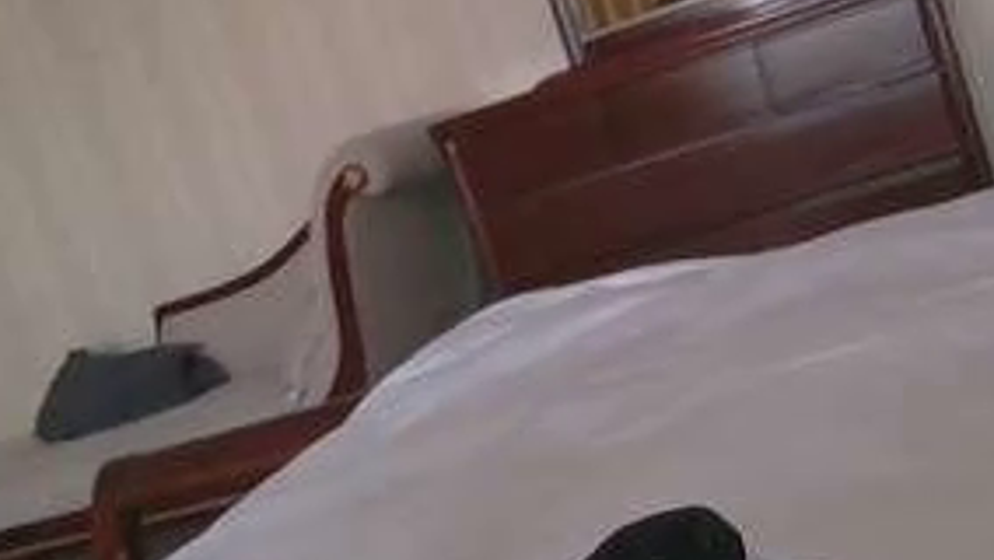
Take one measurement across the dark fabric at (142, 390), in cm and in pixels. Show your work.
Real size ≈ 44.1 cm
Edge pixels: (48, 397), (219, 385)
Apparent size = √((219 − 48)² + (397 − 385)²) = 171 px
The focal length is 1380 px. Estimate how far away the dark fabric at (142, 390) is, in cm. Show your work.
Depth = focal length × real size / apparent size = 1380 × 44.1 / 171 = 355.9 cm
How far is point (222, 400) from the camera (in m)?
3.39
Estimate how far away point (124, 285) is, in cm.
385.6
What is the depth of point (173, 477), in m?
1.69
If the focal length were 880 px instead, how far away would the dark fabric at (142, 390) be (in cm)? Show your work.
Depth = focal length × real size / apparent size = 880 × 44.1 / 171 = 226.9 cm
